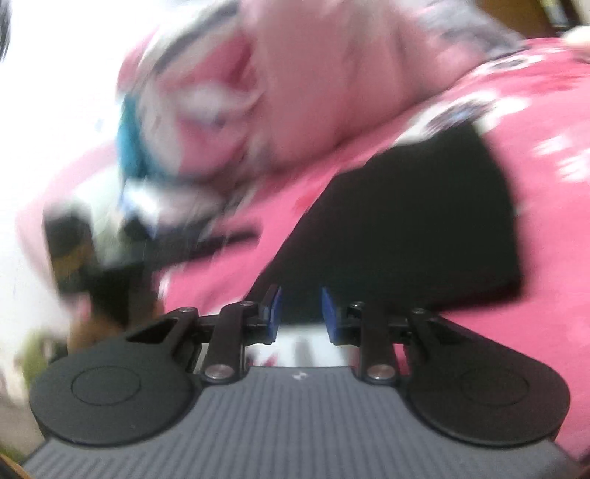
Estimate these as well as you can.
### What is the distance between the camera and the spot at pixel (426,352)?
About 6.2 centimetres.

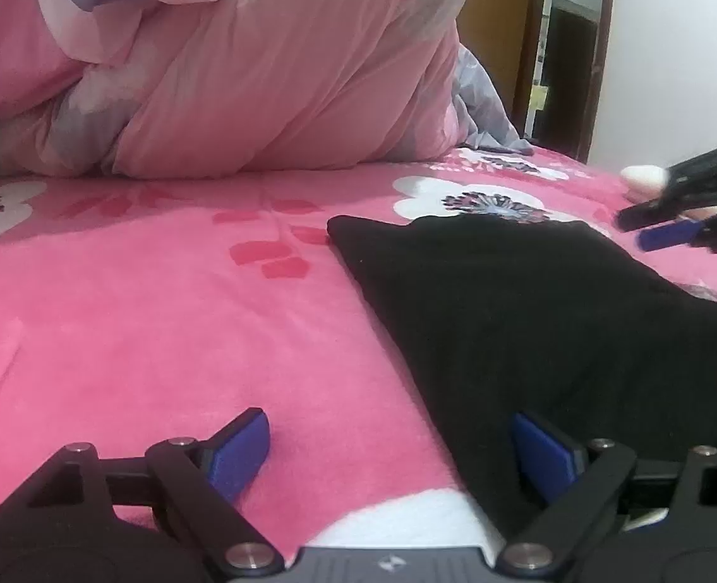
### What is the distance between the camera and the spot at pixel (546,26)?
About 250.8 centimetres.

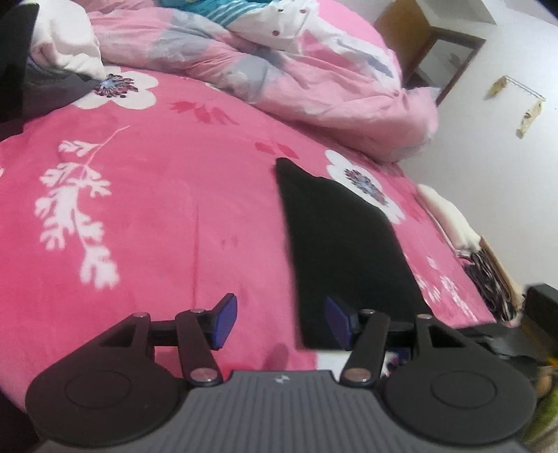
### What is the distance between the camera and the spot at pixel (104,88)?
About 31.4 centimetres.

